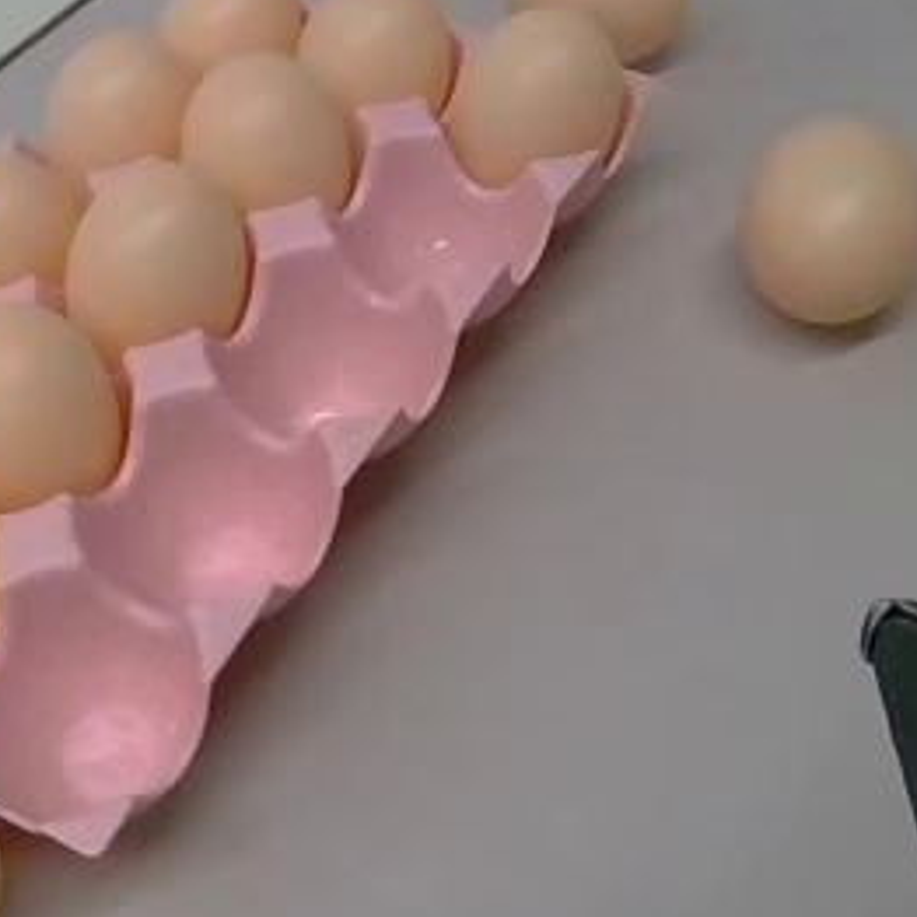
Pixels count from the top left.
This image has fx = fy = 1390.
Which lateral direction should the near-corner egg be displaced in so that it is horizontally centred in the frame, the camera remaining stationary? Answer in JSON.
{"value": "right"}
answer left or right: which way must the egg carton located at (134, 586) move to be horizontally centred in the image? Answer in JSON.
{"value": "right"}
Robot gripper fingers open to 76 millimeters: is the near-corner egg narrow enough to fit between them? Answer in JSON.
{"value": true}
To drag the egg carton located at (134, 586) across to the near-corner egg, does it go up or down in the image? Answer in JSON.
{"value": "up"}
